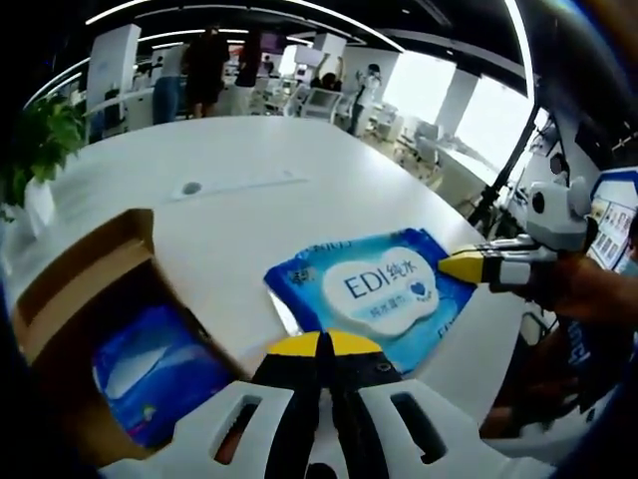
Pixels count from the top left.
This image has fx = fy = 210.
Is the small cover plate at <192, 188> further back in the scene than the big white table at <299, 170>? no
Looking from the camera, how much further away is the point at <389, 128> than the point at <326, 235>? Use cm. 364.9 centimeters
What's the distance to the point at <421, 135> from the camera position? Use cm. 349.8 centimeters
The point at <352, 291> — depth? Use cm. 14.9 centimeters
Say the depth of the point at <249, 354>. Use cm. 18.4 centimeters
What depth would a depth sensor at the camera report for the point at <219, 121>? Use cm. 67.7 centimeters
